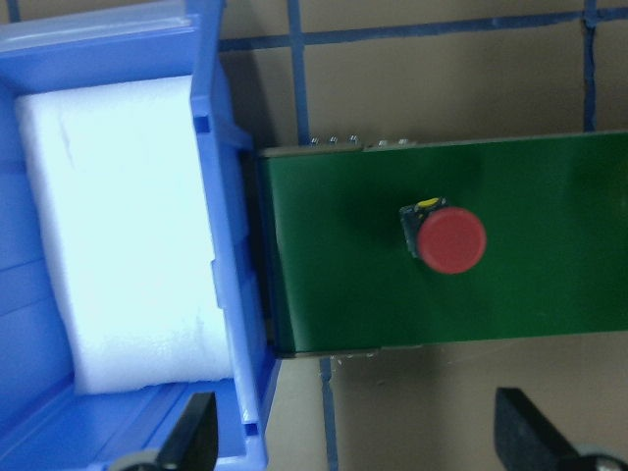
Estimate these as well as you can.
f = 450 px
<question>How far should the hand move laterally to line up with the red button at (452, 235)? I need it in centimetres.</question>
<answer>7.3 cm right</answer>
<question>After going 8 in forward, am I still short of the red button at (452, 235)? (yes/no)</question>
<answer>no</answer>
